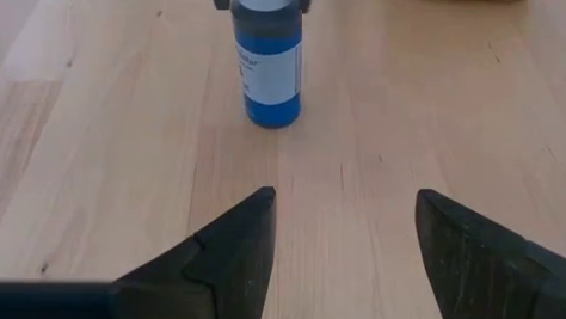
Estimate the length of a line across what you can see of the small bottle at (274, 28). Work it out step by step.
True size ≈ 3.3 cm
Edge pixels: (235, 34), (302, 25)
Size in pixels = sqrt((302 - 235)^2 + (34 - 25)^2) = 68 px
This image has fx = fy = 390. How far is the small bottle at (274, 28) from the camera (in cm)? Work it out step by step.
Depth = focal length * true size / size in pixels = 390 * 3.3 / 68 = 18.9 cm
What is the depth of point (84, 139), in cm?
22.4
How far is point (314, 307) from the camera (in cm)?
17.4
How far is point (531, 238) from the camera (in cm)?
19.8
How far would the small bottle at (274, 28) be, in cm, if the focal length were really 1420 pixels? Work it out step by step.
Depth = focal length * true size / size in pixels = 1420 * 3.3 / 68 = 68.9 cm
